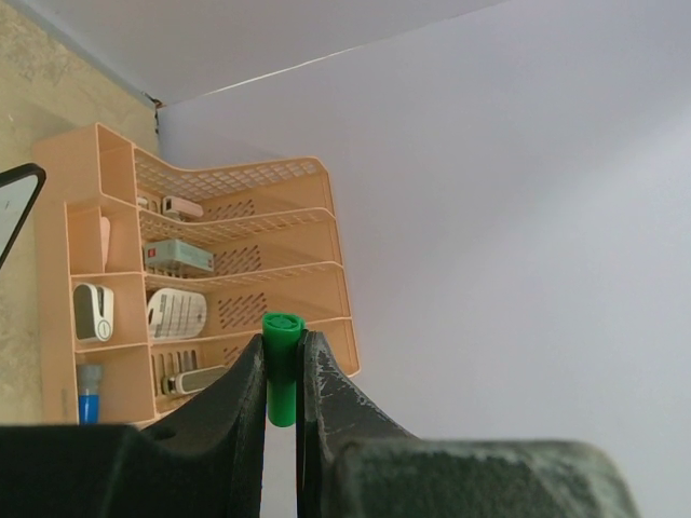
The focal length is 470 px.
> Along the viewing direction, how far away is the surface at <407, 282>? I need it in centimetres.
Roughly 71.5cm.
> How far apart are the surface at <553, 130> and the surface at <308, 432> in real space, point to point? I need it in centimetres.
Roughly 72.5cm.
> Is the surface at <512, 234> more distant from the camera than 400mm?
Yes.
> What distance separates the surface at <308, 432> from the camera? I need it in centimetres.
Roughly 7.7cm.
